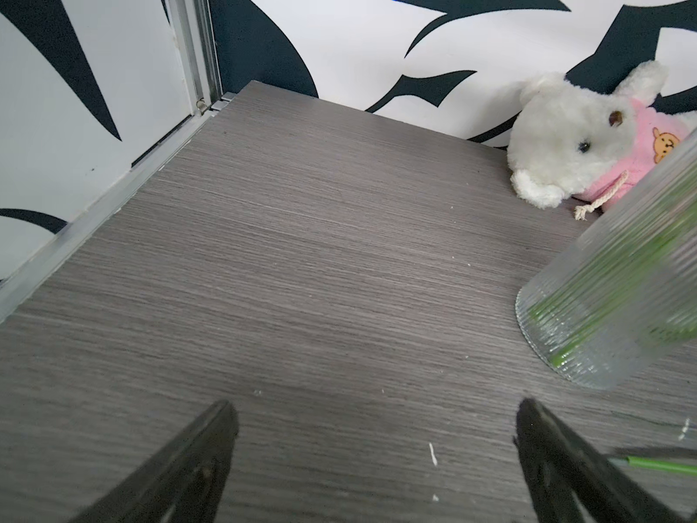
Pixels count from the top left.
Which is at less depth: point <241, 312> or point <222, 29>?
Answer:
point <241, 312>
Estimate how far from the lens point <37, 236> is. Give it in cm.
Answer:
26.0
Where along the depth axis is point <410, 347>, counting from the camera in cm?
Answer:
19.5
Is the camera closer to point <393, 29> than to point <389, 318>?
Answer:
Nope
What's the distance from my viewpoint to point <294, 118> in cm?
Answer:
36.4
